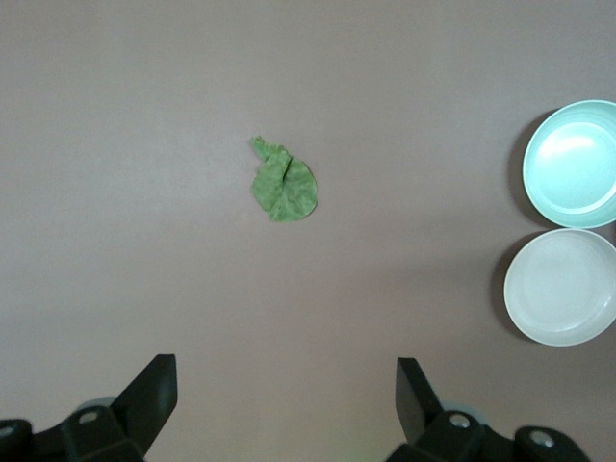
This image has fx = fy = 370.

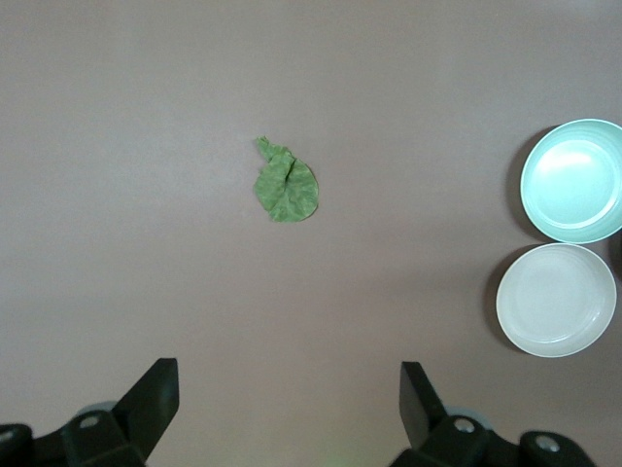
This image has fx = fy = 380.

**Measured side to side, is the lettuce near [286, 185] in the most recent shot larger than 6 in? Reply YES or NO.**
NO

